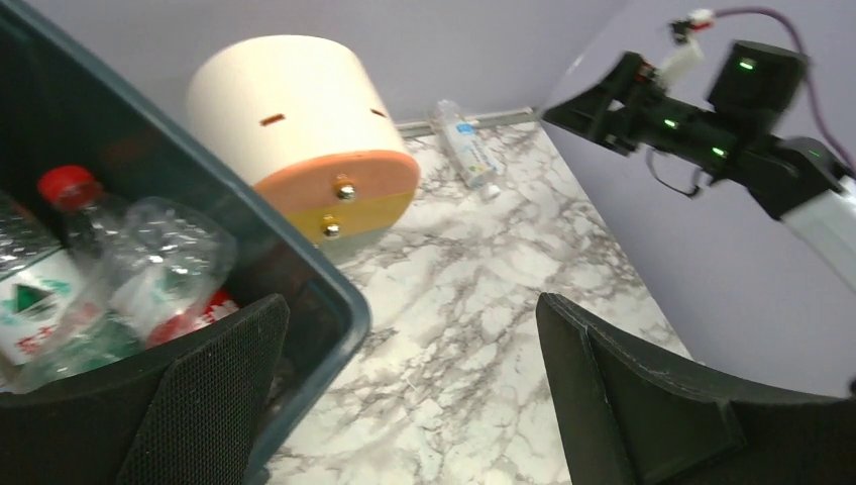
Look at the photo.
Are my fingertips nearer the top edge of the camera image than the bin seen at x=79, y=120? no
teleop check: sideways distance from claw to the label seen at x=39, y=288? 24.1 cm to the left
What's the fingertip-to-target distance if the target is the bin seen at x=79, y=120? around 28.3 cm
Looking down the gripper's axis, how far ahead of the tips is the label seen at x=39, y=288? around 7.7 cm
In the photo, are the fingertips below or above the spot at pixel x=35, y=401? above
